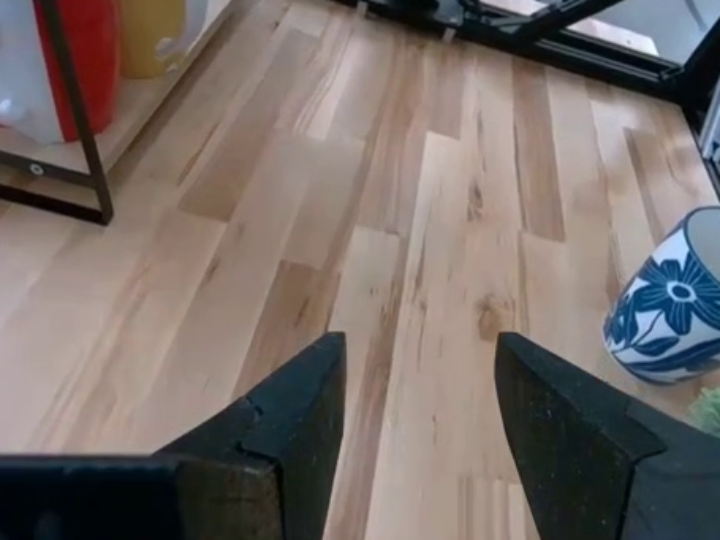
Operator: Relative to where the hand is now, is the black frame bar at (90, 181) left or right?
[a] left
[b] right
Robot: [a]
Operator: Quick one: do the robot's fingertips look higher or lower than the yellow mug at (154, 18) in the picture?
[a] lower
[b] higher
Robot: [a]
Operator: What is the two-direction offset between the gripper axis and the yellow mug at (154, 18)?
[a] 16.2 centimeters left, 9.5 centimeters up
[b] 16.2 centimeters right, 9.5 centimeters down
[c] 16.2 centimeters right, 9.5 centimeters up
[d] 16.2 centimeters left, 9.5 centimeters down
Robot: [a]
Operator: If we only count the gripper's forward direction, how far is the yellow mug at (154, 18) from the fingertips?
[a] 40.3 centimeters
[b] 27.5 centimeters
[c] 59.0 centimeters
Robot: [b]
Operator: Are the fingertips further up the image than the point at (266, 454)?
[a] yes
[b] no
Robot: [a]
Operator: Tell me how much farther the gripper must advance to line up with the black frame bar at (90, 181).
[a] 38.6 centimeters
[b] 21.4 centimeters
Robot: [b]
